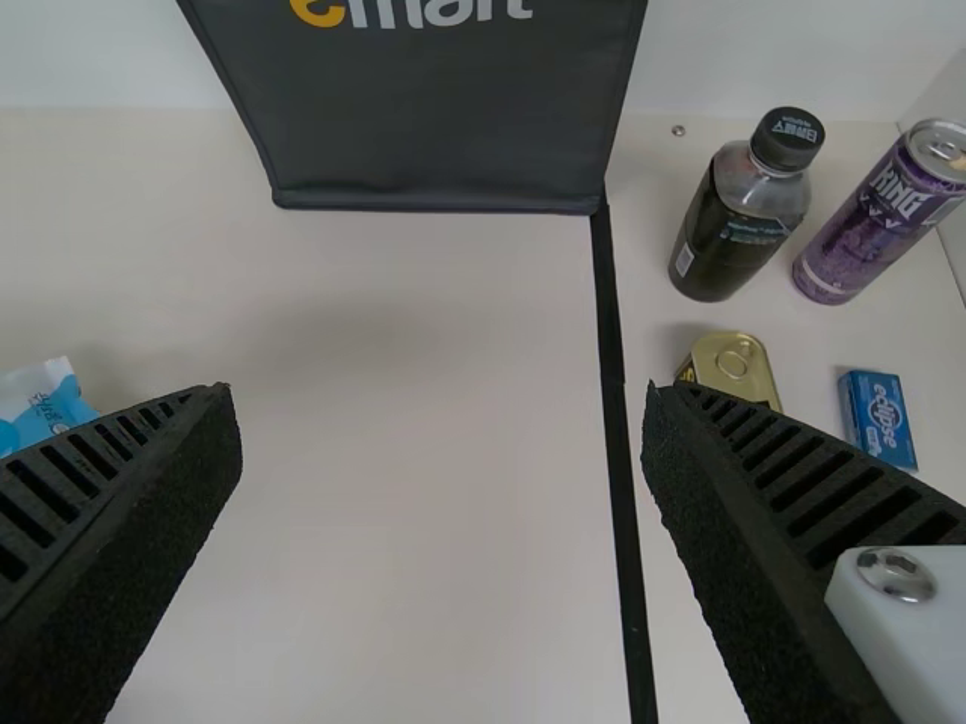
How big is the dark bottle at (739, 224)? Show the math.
True span ~ 15.9 cm
Endpoints: (705, 300), (794, 109)
Span in pixels = sqrt((794 - 705)**2 + (300 - 109)**2) = 211 px
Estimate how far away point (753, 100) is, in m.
0.58
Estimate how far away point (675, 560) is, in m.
0.42
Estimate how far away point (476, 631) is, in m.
0.40
